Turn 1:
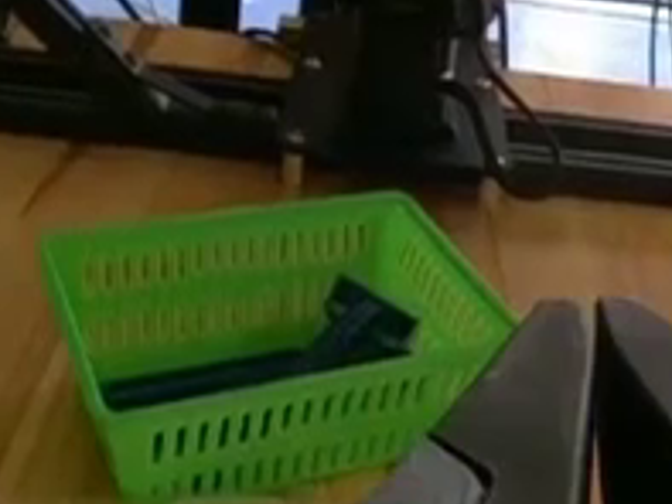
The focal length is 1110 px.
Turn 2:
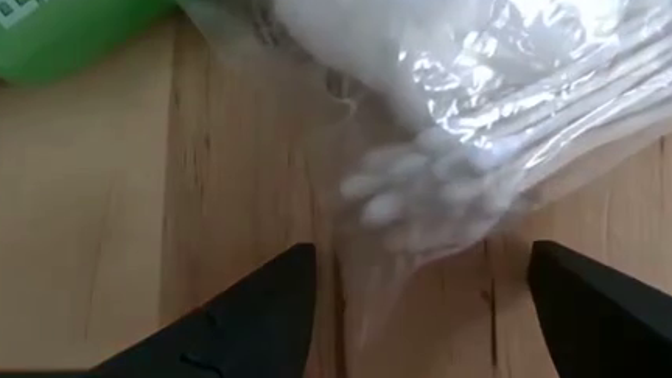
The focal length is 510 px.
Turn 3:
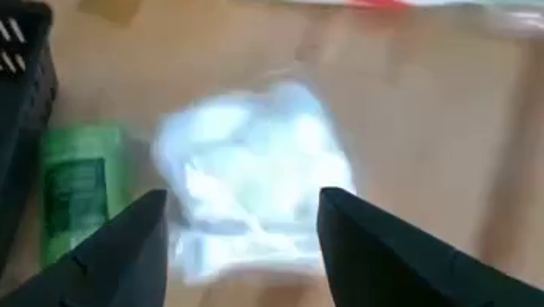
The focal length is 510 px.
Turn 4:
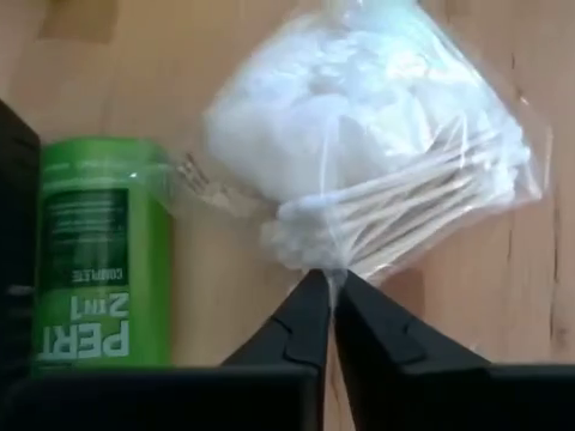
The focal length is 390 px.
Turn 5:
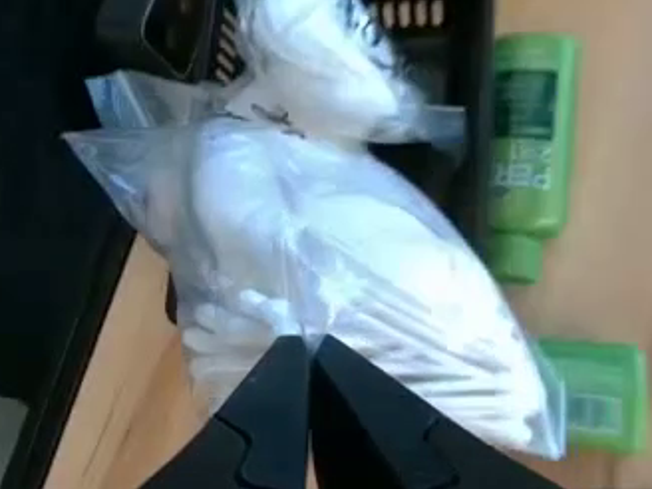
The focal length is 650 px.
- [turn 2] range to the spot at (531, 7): 7.7 cm
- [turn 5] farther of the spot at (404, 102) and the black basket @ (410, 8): the black basket @ (410, 8)
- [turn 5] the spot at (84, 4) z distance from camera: 55.8 cm
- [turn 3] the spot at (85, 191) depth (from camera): 19.5 cm
